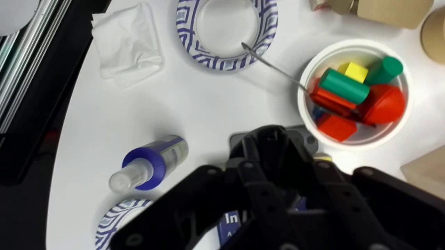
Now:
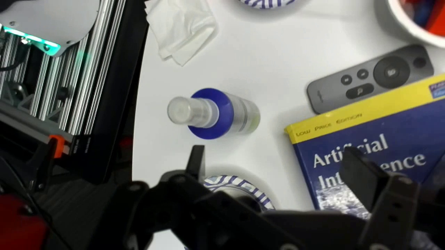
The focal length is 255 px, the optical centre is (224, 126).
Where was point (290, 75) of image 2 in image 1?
[219, 124]
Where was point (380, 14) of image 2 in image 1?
[294, 95]
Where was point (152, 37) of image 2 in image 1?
[94, 52]
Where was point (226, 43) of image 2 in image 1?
[169, 81]
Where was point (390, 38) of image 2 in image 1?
[297, 116]
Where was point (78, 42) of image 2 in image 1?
[4, 36]
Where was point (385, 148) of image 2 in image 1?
hidden
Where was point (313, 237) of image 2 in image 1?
on the gripper
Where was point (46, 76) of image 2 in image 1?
out of view
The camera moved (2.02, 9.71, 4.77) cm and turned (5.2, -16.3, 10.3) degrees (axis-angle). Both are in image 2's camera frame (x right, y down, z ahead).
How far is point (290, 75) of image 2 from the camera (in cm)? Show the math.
Match in image 1: (219, 124)
Lens distortion: small
Without the rotation = (219, 124) rotated by (-5.2, 16.3, -10.3) degrees = (295, 142)
Shift in y = 142 − 75 = 67 px
Pixels from centre = 142 − 126 = 16 px
Depth = (focal length × move down − pixels from centre × move ahead) / shift = (255 × 9.71 − 16 × 4.77) / 67 = (2476.05 − 76.32) / 67 = 2399.73 / 67 = 35.8 cm
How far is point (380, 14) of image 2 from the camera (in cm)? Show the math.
Match in image 1: (294, 95)
Lens distortion: small
Without the rotation = (294, 95) rotated by (-5.2, 16.3, -10.3) degrees = (374, 95)
Shift in y = 95 − 14 = 81 px
Pixels from centre = 95 − 126 = -31 px
Depth = (focal length × move down − pixels from centre × move ahead) / shift = (255 × 9.71 − (-31) × 4.77) / 81 = (2476.05 − (-147.87)) / 81 = 2623.92 / 81 = 32.4 cm
